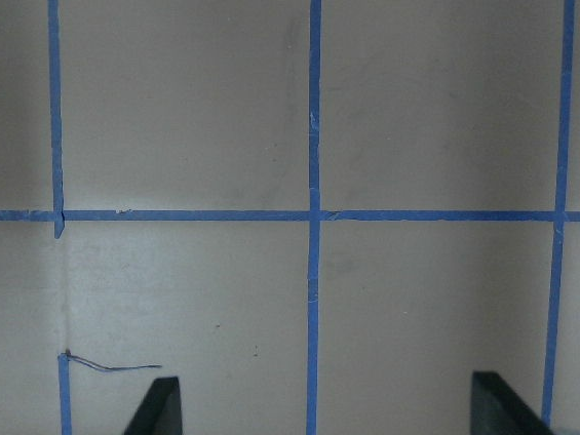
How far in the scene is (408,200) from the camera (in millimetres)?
464

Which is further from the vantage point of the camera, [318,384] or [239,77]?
[318,384]

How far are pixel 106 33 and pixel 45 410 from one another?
0.378 meters

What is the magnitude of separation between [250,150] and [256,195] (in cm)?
4.4

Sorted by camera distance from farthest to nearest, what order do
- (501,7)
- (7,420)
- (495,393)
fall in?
(7,420)
(501,7)
(495,393)

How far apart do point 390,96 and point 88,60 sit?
0.285 meters

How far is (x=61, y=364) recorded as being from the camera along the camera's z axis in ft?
1.564

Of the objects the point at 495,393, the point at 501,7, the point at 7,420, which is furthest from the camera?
the point at 7,420

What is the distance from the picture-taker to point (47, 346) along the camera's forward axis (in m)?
0.474

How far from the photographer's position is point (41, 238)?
1.515 ft

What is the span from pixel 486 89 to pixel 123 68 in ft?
1.121

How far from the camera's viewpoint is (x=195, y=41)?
44.2 centimetres

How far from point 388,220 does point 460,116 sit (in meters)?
0.120

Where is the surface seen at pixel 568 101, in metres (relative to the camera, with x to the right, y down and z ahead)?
(0.265, -0.111, 0.454)

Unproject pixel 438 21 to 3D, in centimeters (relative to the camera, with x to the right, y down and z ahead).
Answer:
(13.8, -18.3, 44.3)

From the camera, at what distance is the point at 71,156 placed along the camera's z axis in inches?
17.85

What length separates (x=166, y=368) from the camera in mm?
481

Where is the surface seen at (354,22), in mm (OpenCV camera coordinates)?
(60, -182, 442)

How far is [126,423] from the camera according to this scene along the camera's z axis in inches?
19.15

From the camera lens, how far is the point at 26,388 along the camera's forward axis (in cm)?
47.9

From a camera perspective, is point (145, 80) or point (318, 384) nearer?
point (145, 80)

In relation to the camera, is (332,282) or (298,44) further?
(332,282)

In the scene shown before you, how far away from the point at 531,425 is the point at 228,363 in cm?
39.9
